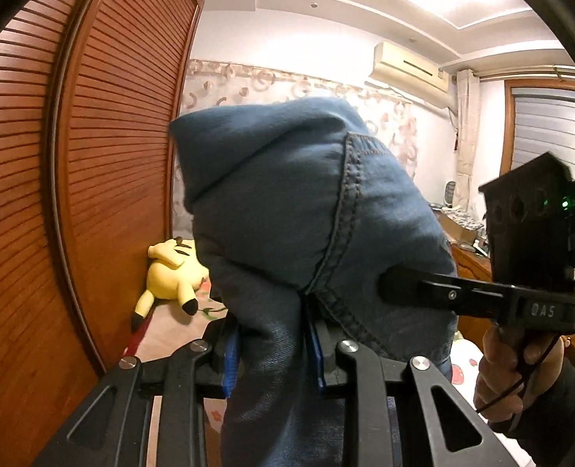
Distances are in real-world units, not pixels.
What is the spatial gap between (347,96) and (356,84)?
0.152 m

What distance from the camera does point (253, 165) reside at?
0.103 m

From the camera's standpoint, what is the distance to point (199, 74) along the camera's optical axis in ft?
5.223

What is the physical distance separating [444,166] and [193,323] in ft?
8.238

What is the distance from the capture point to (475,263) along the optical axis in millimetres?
1303

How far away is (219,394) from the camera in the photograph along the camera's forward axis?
0.068 meters

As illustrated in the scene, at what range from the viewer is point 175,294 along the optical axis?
78.4cm

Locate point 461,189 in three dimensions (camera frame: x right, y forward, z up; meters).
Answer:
(1.613, 1.783, 0.419)

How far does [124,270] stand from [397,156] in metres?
2.188

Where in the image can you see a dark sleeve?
(553, 416)

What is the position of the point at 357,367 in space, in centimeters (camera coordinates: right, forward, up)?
(2.5, 7.3, -4.7)

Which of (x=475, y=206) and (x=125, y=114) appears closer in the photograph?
(x=125, y=114)

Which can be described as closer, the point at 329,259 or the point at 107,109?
the point at 329,259

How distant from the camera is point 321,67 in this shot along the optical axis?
1.689m

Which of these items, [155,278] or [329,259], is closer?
[329,259]

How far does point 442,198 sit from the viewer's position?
2.116 m

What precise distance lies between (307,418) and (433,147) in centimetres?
252.4

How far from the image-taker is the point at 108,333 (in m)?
0.533
